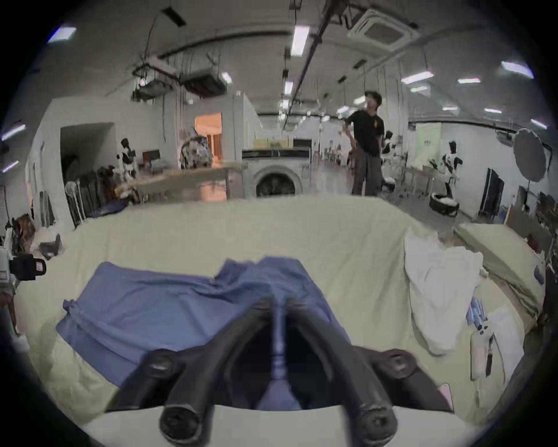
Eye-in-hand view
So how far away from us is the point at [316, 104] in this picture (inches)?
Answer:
Approximately 252.5 in.
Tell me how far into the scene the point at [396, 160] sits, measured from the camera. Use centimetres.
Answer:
That's 336.4 cm.
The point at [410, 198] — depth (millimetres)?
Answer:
Close to 3249 mm.
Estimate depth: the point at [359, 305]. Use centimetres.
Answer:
The depth is 27.2 cm.
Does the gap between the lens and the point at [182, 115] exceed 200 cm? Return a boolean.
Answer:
True
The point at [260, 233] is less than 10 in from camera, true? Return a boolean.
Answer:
False
